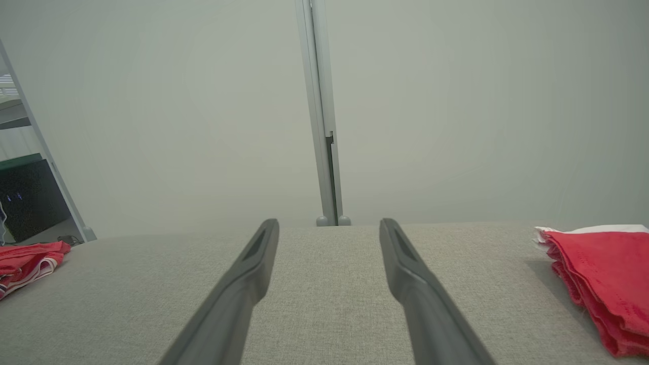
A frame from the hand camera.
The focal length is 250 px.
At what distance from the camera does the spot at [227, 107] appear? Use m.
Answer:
0.700 m
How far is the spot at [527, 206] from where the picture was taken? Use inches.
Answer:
26.7 in
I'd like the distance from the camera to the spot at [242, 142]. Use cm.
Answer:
73.3 cm
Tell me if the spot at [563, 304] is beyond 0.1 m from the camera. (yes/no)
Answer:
yes
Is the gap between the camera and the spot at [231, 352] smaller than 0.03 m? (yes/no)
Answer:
no
